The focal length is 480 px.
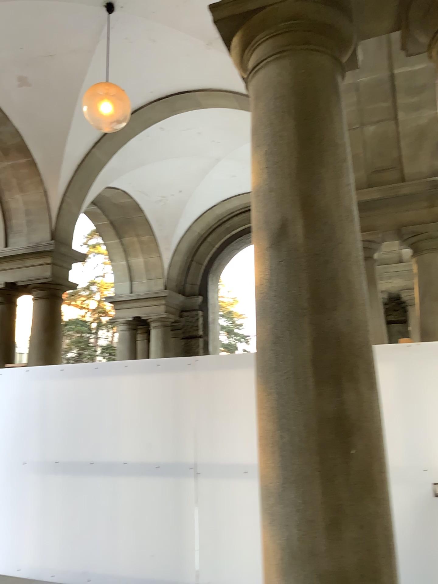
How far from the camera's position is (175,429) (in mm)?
4617

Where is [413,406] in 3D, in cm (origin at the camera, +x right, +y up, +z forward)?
(159, -98, 394)

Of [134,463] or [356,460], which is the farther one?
[134,463]

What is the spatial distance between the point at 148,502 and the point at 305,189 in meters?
3.88

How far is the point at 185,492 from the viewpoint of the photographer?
4457mm

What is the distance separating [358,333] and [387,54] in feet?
12.1

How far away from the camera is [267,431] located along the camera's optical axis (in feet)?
5.02

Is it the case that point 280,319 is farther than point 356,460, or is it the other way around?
point 280,319

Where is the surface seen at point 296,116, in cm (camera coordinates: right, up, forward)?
(27, 58, 167)

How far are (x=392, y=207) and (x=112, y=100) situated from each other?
104 inches

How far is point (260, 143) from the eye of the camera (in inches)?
68.6

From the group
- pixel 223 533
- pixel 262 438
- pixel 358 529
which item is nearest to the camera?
pixel 358 529

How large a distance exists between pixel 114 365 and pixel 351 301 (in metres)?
3.84

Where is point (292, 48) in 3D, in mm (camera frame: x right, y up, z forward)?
(267, 859, 1751)

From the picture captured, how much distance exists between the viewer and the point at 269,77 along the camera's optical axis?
1766 mm

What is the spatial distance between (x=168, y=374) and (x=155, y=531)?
1.43m

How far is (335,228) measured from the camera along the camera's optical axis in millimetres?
1586

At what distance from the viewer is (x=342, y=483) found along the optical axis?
1.38 m

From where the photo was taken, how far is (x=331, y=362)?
147 centimetres

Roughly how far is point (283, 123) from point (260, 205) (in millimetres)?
296

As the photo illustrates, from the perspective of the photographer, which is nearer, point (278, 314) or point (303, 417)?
point (303, 417)

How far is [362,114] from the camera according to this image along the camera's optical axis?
14.9ft

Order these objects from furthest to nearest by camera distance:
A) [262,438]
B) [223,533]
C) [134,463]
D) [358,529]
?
1. [134,463]
2. [223,533]
3. [262,438]
4. [358,529]
